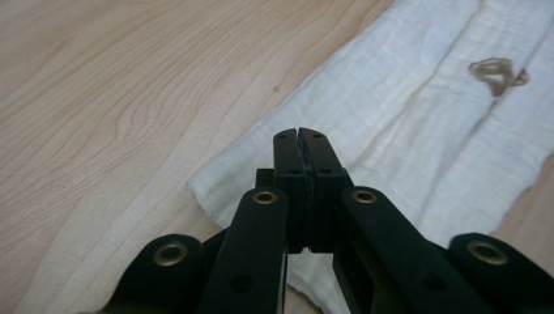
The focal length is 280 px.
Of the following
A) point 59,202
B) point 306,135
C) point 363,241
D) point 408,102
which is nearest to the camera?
point 363,241

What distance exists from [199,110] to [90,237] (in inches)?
3.37

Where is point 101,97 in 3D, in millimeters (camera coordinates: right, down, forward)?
(-104, -35, 167)

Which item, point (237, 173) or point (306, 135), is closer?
point (306, 135)

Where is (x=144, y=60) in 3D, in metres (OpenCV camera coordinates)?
(-0.084, -0.061, 0.179)

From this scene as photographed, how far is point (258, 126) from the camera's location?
164mm

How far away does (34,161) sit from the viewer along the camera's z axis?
15.0cm

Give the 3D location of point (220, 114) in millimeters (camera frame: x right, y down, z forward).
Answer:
(-33, -25, 167)

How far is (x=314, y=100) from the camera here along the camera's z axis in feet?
0.571

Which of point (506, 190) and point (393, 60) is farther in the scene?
point (393, 60)

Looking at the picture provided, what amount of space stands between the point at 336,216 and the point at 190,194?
92mm

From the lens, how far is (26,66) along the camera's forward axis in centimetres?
17.2

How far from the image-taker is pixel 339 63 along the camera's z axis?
0.611 feet

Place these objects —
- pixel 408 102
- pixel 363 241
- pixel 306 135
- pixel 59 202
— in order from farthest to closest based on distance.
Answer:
pixel 408 102 > pixel 59 202 > pixel 306 135 > pixel 363 241

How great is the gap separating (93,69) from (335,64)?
0.499 ft

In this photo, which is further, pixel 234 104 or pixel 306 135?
pixel 234 104

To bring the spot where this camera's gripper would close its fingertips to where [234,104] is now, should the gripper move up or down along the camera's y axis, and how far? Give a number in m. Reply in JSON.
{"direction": "up", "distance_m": 0.039}

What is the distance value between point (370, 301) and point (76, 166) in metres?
0.157

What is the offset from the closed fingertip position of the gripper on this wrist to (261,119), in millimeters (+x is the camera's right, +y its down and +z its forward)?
(-18, -29, 53)

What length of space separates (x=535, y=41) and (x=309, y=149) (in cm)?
22.5

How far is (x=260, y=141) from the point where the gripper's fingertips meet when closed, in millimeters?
52

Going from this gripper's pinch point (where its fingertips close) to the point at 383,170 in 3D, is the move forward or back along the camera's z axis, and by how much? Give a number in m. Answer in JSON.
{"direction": "forward", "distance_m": 0.045}

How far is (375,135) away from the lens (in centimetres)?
16.7

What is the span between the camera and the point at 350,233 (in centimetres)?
6.9

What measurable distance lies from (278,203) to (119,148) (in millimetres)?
121

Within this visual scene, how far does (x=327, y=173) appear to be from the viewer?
8.2 centimetres

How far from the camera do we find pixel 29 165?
149 mm
